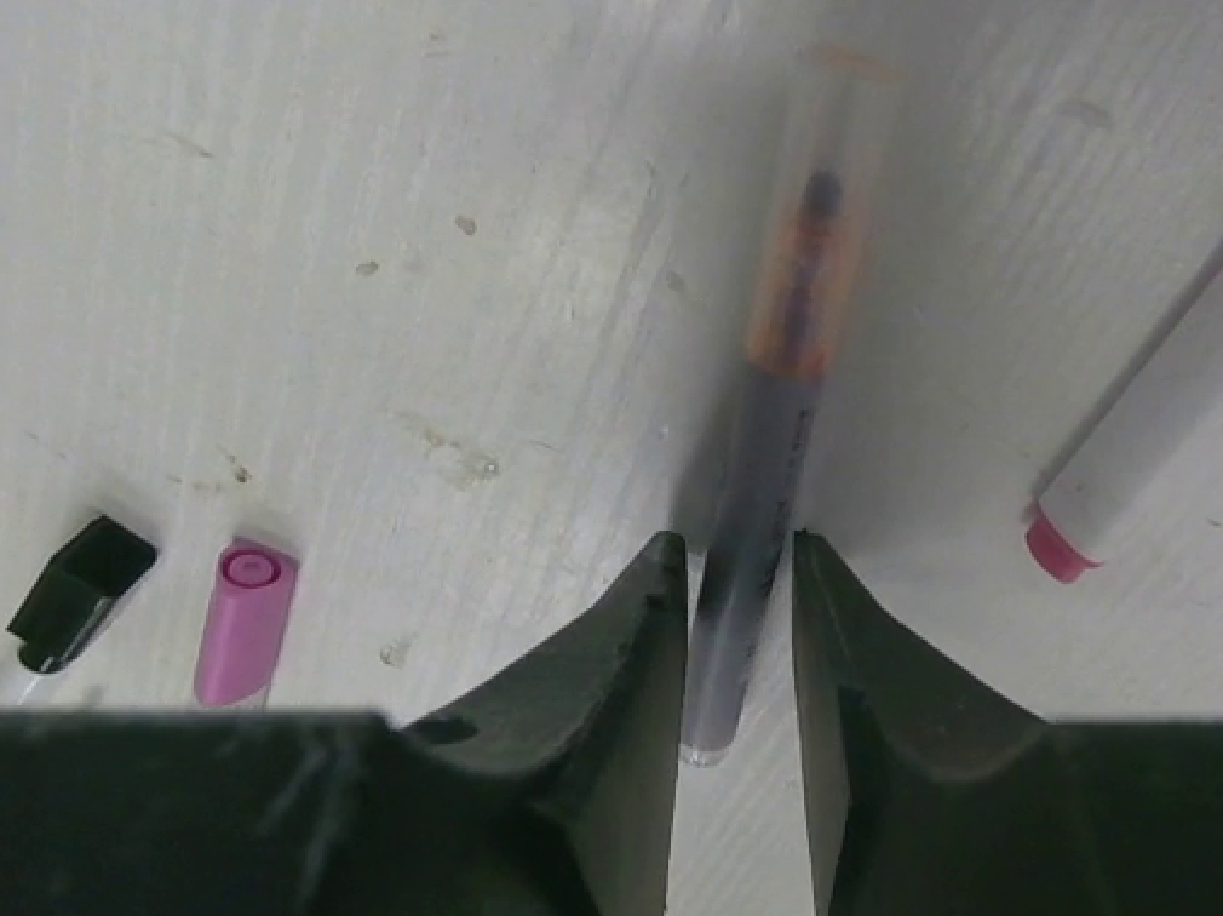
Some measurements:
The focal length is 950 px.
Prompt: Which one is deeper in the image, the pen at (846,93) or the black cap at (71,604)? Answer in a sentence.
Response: Of the black cap at (71,604) and the pen at (846,93), the camera is farther from the black cap.

